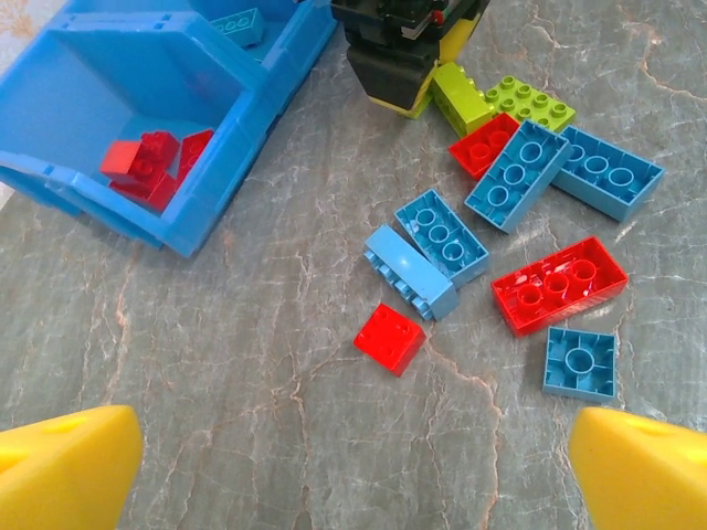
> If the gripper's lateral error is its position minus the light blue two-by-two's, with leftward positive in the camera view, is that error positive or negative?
Positive.
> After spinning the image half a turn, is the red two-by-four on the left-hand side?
Yes.
